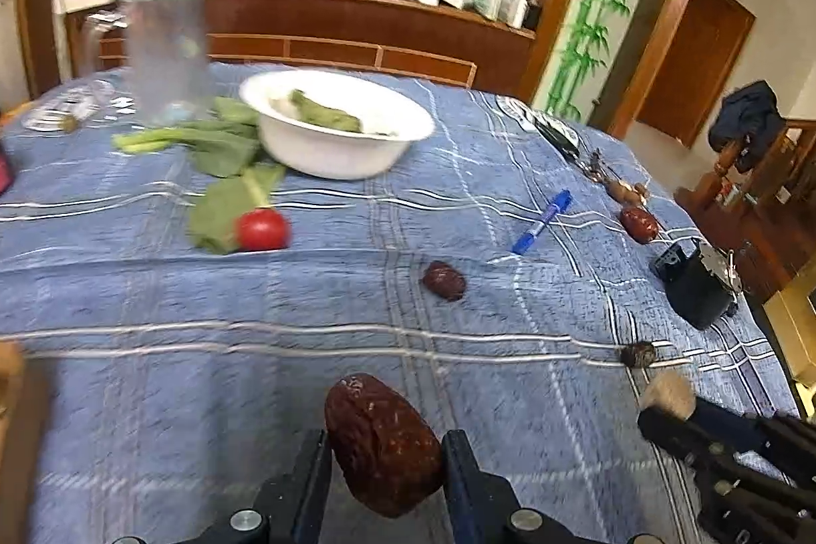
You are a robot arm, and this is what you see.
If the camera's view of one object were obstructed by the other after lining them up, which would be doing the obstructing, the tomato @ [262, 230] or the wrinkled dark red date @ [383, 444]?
the wrinkled dark red date

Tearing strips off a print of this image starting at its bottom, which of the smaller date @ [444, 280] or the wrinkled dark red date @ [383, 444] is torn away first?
the wrinkled dark red date

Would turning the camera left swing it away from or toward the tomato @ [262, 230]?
toward

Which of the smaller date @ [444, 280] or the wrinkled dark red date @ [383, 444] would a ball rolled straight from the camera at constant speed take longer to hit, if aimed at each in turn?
the smaller date

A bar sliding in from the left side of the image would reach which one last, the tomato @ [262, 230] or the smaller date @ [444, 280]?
the smaller date

